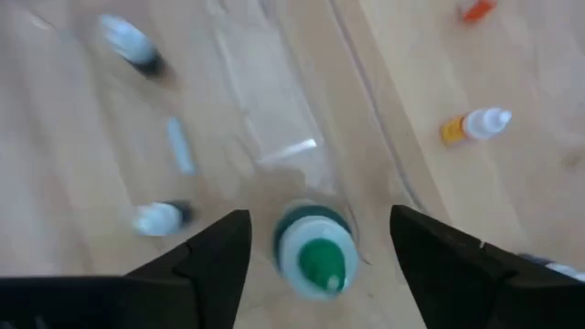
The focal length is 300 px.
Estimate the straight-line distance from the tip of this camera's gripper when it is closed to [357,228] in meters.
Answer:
0.102

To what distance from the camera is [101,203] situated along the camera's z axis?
0.199 m

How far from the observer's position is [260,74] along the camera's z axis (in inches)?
8.25

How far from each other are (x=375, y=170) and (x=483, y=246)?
0.442 ft

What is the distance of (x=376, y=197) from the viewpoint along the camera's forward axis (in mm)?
205

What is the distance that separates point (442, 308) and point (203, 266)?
0.201 feet

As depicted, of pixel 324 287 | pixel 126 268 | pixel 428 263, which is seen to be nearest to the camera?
pixel 428 263

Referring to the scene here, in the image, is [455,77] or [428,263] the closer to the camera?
[428,263]

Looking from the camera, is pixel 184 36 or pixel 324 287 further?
pixel 184 36

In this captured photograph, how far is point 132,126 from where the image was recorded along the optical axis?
204 millimetres

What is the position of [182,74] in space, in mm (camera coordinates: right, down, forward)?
(-79, -65, 208)

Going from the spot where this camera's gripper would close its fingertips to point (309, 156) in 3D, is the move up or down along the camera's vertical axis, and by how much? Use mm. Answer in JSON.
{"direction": "up", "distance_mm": 25}

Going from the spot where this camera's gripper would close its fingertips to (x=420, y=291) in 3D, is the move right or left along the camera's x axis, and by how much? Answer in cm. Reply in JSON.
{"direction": "right", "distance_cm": 2.6}

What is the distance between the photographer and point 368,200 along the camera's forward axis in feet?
0.670

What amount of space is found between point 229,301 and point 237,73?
166 millimetres

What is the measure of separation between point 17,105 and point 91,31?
0.072 meters

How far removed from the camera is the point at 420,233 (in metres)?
0.086

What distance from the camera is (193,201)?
7.91 inches

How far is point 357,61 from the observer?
8.36 inches

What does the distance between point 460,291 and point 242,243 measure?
0.059m

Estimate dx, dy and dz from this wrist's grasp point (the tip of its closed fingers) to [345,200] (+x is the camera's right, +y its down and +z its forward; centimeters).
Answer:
(2.4, 0.6, 9.5)

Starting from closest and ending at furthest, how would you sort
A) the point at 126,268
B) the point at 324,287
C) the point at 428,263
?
the point at 428,263, the point at 324,287, the point at 126,268

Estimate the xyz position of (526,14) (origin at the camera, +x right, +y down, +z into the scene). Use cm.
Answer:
(17.3, -11.3, 21.8)

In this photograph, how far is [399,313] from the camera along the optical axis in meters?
0.198

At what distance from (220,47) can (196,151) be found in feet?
0.251

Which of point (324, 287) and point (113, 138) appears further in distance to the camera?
point (113, 138)

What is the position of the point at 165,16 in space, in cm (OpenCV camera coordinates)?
(-9.3, -10.7, 21.1)
